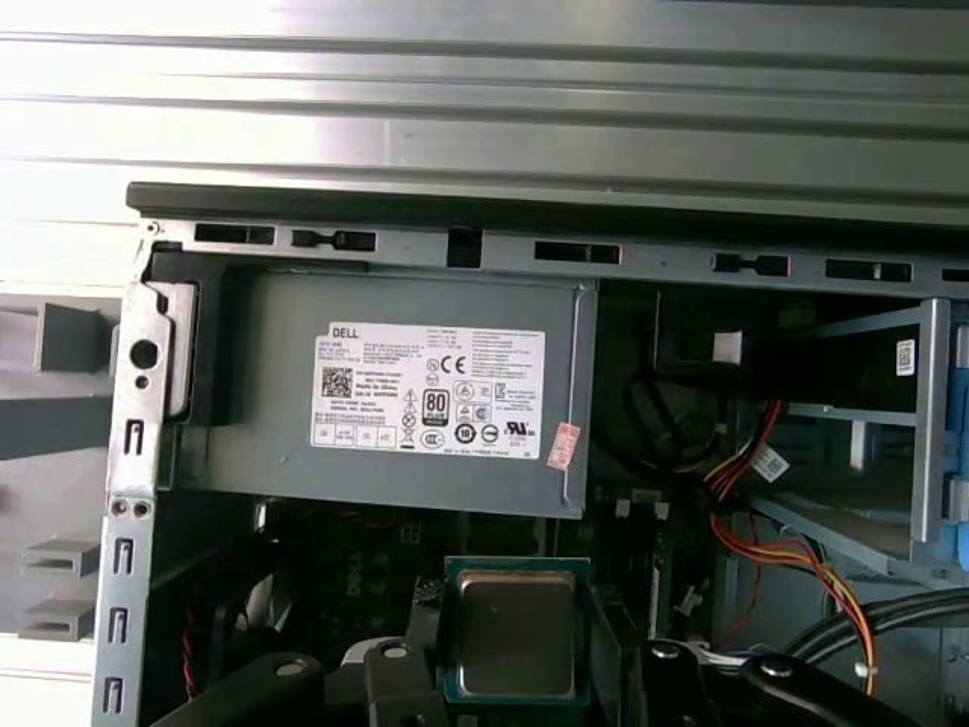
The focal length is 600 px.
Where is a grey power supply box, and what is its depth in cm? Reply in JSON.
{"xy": [388, 390], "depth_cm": 20.3}
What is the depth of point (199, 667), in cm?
19.9
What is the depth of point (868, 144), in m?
0.352
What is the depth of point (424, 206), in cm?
18.9
